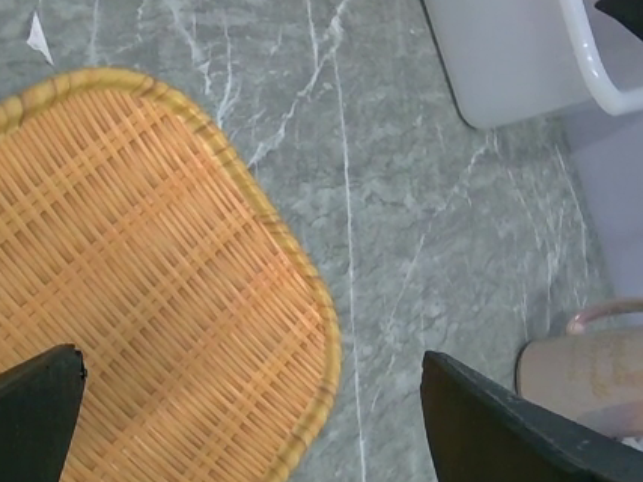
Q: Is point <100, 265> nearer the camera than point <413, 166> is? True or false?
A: true
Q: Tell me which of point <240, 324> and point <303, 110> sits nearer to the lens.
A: point <240, 324>
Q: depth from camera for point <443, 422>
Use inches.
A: approx. 5 inches
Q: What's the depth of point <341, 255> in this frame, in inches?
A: approx. 16 inches
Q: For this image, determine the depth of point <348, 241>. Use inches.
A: approx. 16 inches
